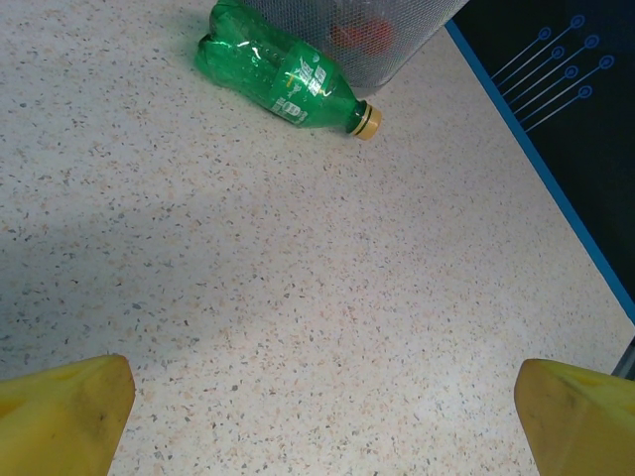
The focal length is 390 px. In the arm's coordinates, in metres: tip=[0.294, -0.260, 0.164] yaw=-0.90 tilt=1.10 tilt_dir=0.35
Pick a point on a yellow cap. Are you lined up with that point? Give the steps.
Yellow cap: pixel (367, 128)
Going straight down, the gripper lands at: (176, 423)
Offset right in the image: about 0.108 m
Offset up in the image: about 0.240 m
Image right, in the arm's axes = (cos(yaw), sin(yaw)) = (cos(-0.90), sin(-0.90)) = (0.622, -0.783)
Image up, in the arm's axes = (-sin(yaw), cos(yaw)) = (0.783, 0.622)
Move = offset right * image right + offset up * image up = 0.108 * (0.622, -0.783) + 0.240 * (0.783, 0.622) = (0.255, 0.065) m
Target = tip + move = (0.294, -0.260) + (0.255, 0.065) = (0.549, -0.195) m
Distance to move = sqrt(0.255^2 + 0.065^2) = 0.263 m
Lined up (within 0.02 m)? 0.263 >= 0.02, so no
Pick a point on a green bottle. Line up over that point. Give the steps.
Green bottle: pixel (250, 57)
Going straight down, the gripper lands at: (176, 423)
Offset right in the image: about -0.005 m (as if seen from straight overhead; perspective puts the point's pixel right of the landing spot)
Offset up in the image: about 0.246 m
Image right, in the arm's axes = (cos(yaw), sin(yaw)) = (cos(-0.90), sin(-0.90)) = (0.622, -0.783)
Image up, in the arm's axes = (-sin(yaw), cos(yaw)) = (0.783, 0.622)
Move = offset right * image right + offset up * image up = -0.005 * (0.622, -0.783) + 0.246 * (0.783, 0.622) = (0.190, 0.157) m
Target = tip + move = (0.294, -0.260) + (0.190, 0.157) = (0.484, -0.103) m
Distance to move = sqrt(0.190^2 + 0.157^2) = 0.246 m
Lined up before moving (within 0.02 m)? 0.246 >= 0.02, so no
